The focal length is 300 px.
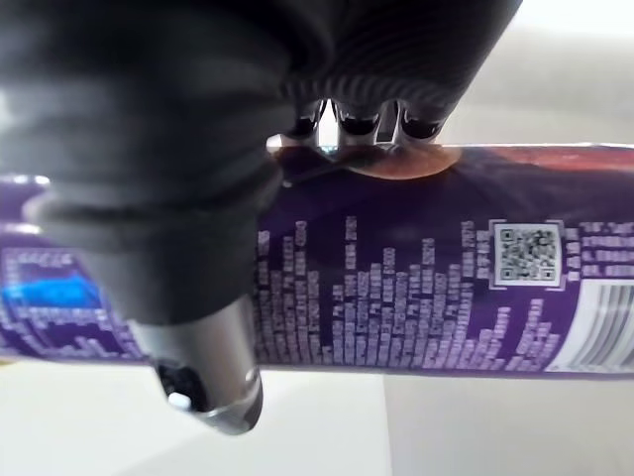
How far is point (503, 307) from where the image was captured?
8.0 centimetres

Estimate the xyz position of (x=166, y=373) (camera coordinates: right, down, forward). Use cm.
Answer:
(-3.1, 2.7, 6.5)

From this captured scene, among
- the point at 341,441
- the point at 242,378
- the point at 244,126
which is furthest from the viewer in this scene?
the point at 341,441

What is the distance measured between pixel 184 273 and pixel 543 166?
9.9 cm

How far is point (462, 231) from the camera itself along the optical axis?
0.08 m

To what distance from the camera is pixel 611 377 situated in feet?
0.29

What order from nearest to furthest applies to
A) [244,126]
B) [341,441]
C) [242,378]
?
[244,126], [242,378], [341,441]

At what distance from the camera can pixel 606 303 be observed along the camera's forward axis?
7.7cm

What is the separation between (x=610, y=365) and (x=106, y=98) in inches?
5.28

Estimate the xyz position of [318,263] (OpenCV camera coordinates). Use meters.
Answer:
(0.003, 0.004, 0.080)

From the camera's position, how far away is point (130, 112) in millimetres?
40

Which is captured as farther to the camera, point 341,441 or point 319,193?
point 341,441

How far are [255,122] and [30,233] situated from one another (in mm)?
75

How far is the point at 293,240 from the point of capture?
8.0cm

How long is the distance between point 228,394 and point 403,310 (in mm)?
49

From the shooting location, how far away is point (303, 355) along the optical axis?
89 mm

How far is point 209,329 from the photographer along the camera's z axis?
0.06 m

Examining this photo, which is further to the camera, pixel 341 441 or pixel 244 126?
pixel 341 441

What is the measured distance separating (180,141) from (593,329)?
10.9 centimetres

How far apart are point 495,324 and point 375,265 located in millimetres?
37

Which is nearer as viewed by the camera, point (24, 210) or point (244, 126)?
point (244, 126)

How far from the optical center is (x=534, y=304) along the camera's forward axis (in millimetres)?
79

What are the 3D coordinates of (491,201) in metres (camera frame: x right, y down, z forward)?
(0.050, -0.013, 0.082)
